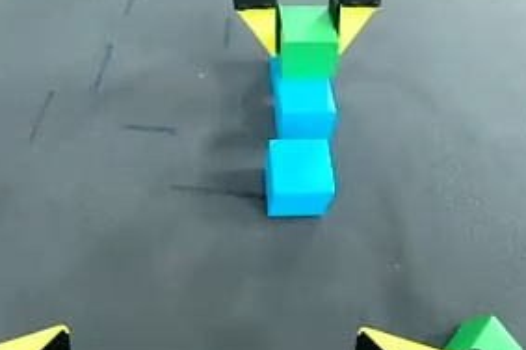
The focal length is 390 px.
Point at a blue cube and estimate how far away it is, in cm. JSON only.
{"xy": [298, 164], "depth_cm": 18.6}
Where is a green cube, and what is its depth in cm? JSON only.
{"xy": [307, 28], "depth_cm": 18.8}
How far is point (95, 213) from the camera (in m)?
0.212
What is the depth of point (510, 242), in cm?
19.0
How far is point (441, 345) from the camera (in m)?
0.170
